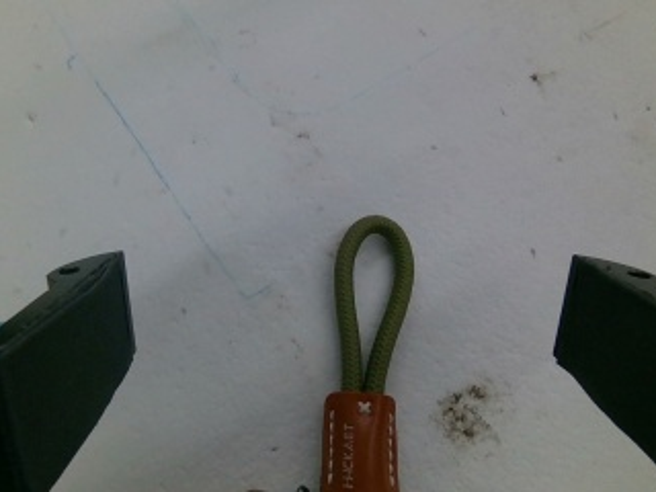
Q: How far away from the viewer does the small dirt stain at x=466, y=408 sit?
A: About 15.9 centimeters.
Q: Where along the depth axis is the point at x=384, y=367, counting from the camera?
A: About 15.3 centimeters.
Q: Depth ordering question: the point at x=189, y=314 in front of the point at x=48, y=35 relative to the camera?
A: Yes.
